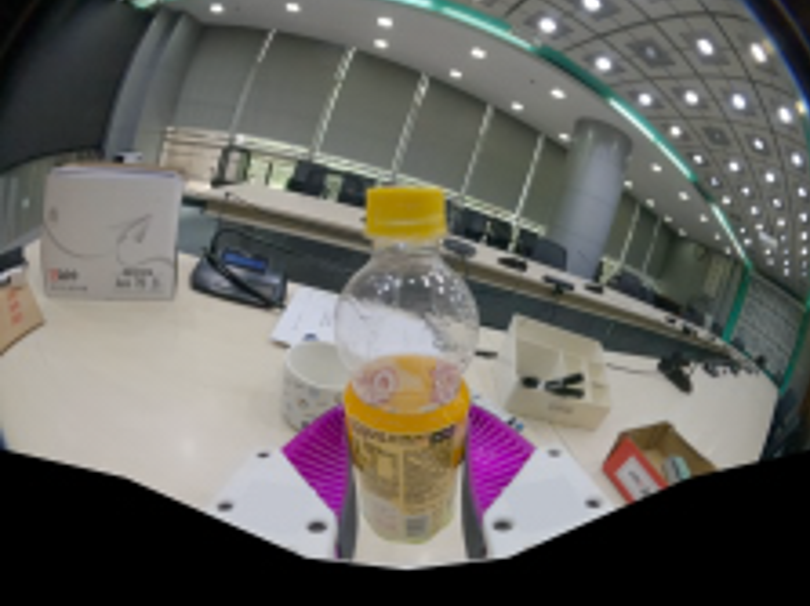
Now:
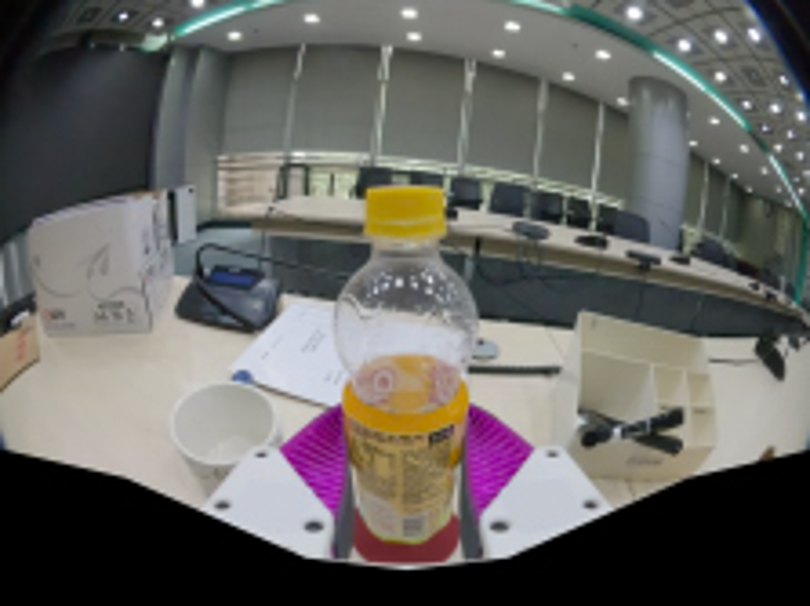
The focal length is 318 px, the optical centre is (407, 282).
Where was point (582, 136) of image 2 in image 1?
[517, 162]
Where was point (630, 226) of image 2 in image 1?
[548, 253]
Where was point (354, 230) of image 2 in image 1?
[303, 225]
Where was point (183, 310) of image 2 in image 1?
[199, 284]
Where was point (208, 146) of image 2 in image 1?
[161, 116]
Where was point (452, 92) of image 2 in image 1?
[401, 102]
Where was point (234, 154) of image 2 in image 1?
[179, 127]
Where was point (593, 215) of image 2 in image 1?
[513, 237]
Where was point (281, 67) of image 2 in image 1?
[246, 48]
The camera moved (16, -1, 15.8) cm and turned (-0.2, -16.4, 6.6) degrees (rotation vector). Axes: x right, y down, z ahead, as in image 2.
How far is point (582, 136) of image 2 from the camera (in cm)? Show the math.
In image 1: (517, 162)
Lens distortion: too large to triangulate
Depth ~ 477.3 cm
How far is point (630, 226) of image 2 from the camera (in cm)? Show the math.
In image 1: (548, 253)
Lens distortion: too large to triangulate
Depth ~ 266.7 cm
